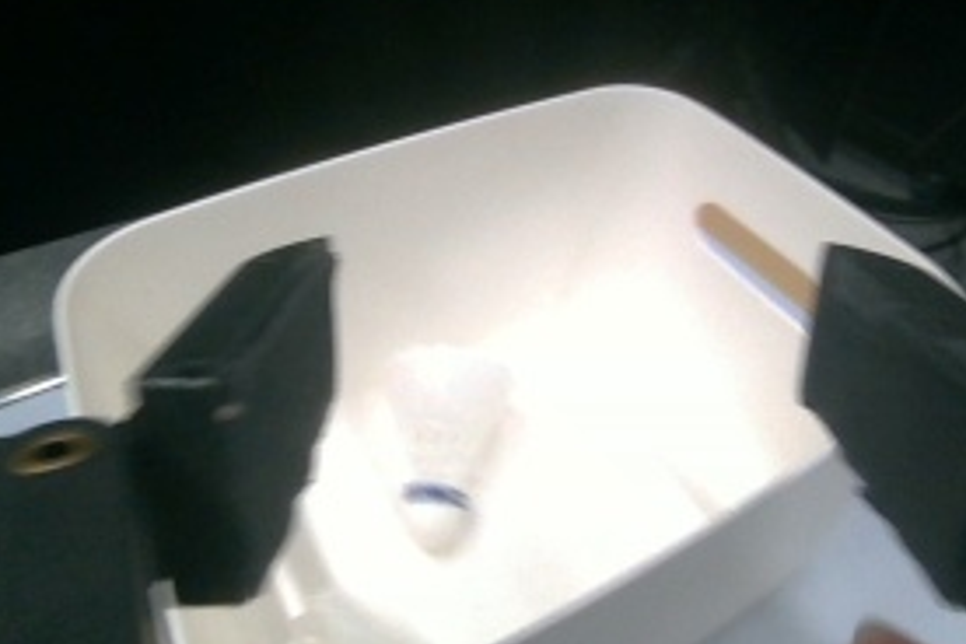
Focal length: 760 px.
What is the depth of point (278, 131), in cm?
130.4
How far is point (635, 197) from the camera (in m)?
0.362
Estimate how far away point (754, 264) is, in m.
0.335
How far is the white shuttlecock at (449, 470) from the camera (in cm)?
32.8
